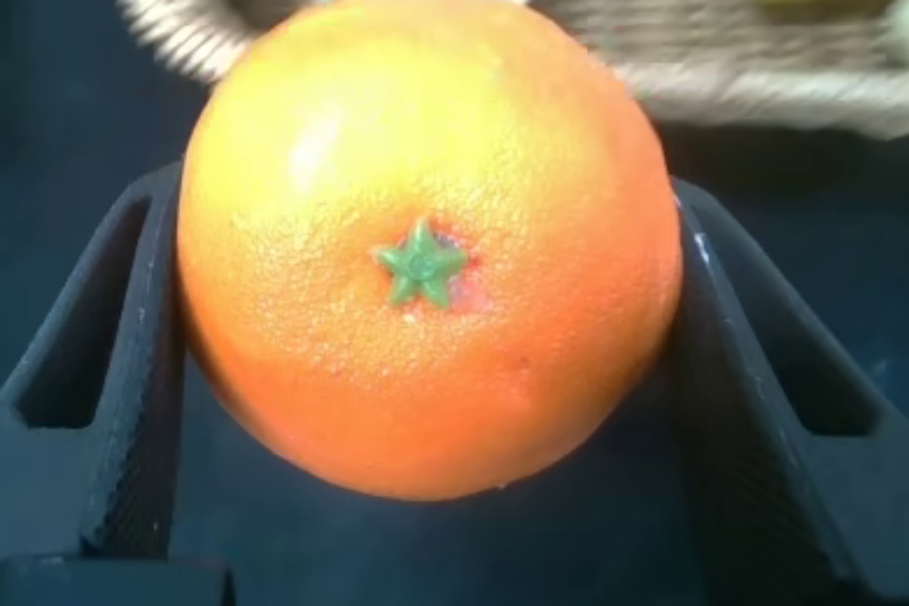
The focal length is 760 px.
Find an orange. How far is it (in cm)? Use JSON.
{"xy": [427, 217], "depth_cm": 9.0}
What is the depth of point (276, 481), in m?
0.24
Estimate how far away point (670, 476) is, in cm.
24.3
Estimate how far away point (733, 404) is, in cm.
9.3
